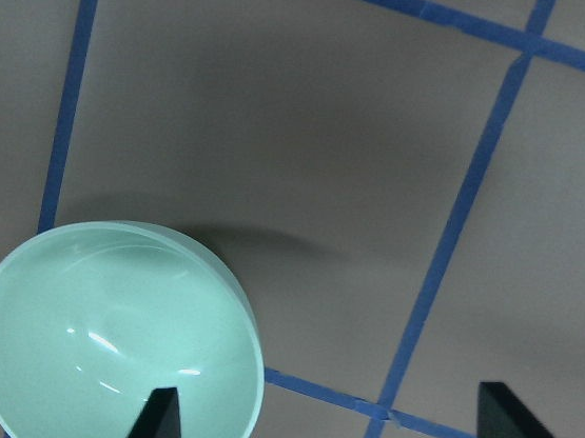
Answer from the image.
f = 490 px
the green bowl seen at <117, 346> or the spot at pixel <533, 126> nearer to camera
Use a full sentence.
Of the green bowl seen at <117, 346> and the spot at pixel <533, 126>, the shallower in depth is the spot at pixel <533, 126>.
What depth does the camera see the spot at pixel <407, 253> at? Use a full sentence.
The depth of the spot at pixel <407, 253> is 28.4 cm.
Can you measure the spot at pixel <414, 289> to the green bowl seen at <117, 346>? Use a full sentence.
The direct distance between the spot at pixel <414, 289> and the green bowl seen at <117, 346> works out to 18.5 cm.
